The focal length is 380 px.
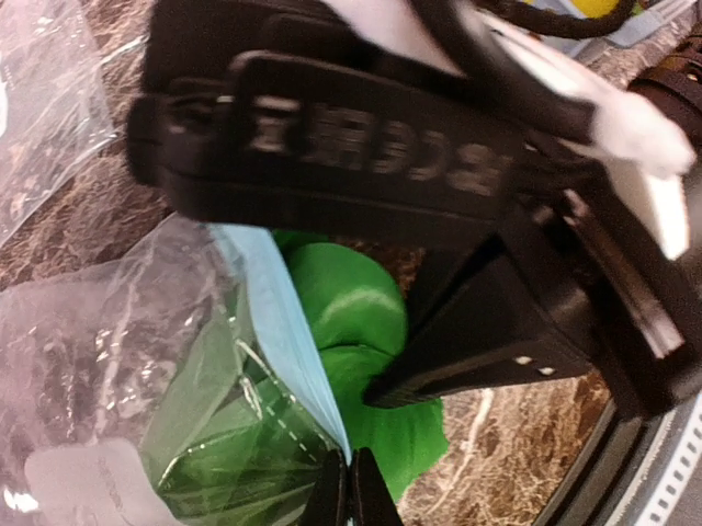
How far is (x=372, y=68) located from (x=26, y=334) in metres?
0.21

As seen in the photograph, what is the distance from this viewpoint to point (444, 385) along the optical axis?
0.12 meters

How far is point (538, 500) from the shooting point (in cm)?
15.2

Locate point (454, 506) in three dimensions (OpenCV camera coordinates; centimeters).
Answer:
(5.4, 11.6, 14.9)

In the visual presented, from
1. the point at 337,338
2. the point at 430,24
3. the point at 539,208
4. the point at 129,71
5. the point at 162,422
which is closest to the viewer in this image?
the point at 430,24

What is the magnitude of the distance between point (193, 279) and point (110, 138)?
90mm

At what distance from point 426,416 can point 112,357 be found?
0.14 metres

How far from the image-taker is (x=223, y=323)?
6.06 inches

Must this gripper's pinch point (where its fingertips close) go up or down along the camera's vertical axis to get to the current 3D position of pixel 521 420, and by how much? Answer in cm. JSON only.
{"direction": "down", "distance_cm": 2.2}

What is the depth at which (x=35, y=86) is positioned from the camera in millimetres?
164

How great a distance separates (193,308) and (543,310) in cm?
13.7

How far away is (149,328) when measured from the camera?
152mm

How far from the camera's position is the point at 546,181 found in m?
0.07

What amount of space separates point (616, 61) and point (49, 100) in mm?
387

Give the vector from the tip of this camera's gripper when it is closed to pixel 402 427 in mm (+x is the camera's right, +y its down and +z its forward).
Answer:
(19, 5, 34)

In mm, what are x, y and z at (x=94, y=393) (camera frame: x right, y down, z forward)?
(-117, 61, 145)

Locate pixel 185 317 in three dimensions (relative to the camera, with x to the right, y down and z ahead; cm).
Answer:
(-6.8, 2.3, 15.4)

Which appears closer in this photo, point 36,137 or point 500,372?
point 500,372

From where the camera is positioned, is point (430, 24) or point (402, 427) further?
point (402, 427)

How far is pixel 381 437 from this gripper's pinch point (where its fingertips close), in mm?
32

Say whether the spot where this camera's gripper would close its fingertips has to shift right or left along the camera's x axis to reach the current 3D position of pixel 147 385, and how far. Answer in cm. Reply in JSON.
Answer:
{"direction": "left", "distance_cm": 9.0}

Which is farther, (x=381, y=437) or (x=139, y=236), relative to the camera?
(x=139, y=236)

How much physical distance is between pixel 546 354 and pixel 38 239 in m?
0.22

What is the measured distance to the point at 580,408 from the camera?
0.16 metres

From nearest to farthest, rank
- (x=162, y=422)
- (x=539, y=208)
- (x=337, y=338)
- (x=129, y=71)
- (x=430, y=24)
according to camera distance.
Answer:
(x=430, y=24), (x=539, y=208), (x=337, y=338), (x=162, y=422), (x=129, y=71)

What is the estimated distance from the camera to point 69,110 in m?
0.16

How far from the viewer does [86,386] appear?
0.476 feet
